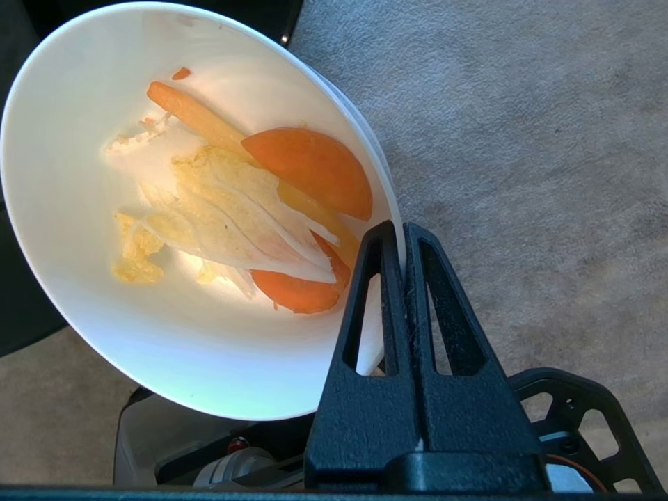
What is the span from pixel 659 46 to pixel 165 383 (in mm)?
826

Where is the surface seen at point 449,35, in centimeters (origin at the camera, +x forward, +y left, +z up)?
(68.7, -18.0, 33.7)

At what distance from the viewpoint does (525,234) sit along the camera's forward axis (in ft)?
2.449

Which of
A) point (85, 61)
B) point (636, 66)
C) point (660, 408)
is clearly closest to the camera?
point (85, 61)

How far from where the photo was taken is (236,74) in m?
0.139

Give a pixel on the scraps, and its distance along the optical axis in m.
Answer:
[250,202], 0.150 m

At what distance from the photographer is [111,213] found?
0.159 metres

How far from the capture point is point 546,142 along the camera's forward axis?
70.5 centimetres

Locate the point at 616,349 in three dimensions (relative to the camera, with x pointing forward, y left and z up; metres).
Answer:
(0.767, -0.510, -0.179)

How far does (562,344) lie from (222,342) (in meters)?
0.775

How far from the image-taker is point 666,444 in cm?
79.0

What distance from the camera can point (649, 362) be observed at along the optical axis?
30.00 inches

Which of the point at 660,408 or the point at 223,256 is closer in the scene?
the point at 223,256

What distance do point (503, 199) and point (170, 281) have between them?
2.196ft

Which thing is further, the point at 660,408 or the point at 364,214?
the point at 660,408

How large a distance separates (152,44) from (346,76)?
0.637 metres

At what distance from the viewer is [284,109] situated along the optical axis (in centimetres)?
14.4

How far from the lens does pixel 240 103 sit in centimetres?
14.5

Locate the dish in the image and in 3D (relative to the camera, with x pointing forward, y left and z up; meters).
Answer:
[124,328], at (0.160, 0.072, -0.027)
